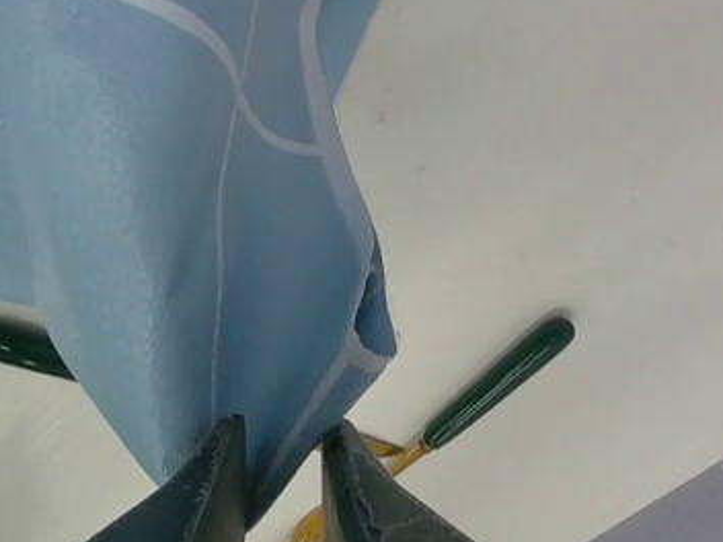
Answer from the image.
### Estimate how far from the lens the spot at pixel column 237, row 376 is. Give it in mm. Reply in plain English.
The spot at pixel column 237, row 376 is at a depth of 155 mm.

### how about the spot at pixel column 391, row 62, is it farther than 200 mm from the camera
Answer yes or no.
yes

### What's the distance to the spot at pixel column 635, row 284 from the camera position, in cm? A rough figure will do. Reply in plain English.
The depth of the spot at pixel column 635, row 284 is 35 cm.

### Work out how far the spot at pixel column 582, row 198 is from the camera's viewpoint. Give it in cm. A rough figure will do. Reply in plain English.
The spot at pixel column 582, row 198 lies at roughly 31 cm from the camera.

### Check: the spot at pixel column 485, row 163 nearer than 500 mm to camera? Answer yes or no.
yes

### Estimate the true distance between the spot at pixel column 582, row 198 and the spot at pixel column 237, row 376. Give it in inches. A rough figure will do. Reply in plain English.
The straight-line distance between the spot at pixel column 582, row 198 and the spot at pixel column 237, row 376 is 8 in.

